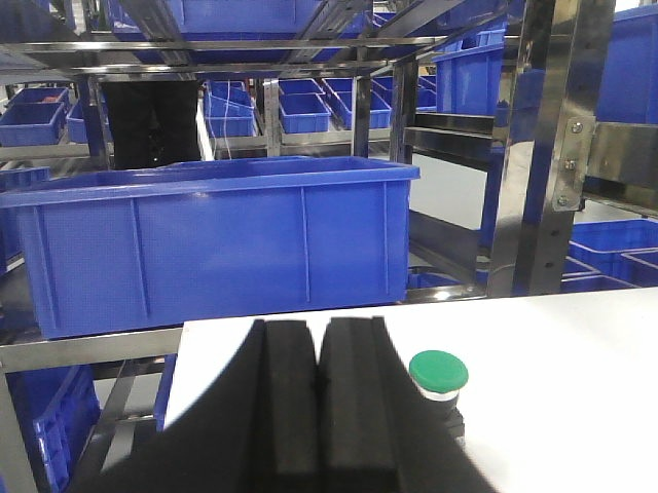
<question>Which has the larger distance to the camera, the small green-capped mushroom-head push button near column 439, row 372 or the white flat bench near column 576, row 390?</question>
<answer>white flat bench</answer>
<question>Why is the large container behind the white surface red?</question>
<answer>It is blue, not red.</answer>
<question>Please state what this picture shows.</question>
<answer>The picture shows a white work surface with a green-topped object on it, in front of metal racking that holds blue bins, with dark gripper fingers in the foreground.</answer>
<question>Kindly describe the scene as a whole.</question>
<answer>Two dark gripper fingers extend from the bottom edge over a white surface, where a small object with a round green top stands to their right. A large blue bin is positioned behind the surface. Metal racks holding further blue bins fill the background.</answer>
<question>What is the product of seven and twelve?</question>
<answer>Eighty-four.</answer>
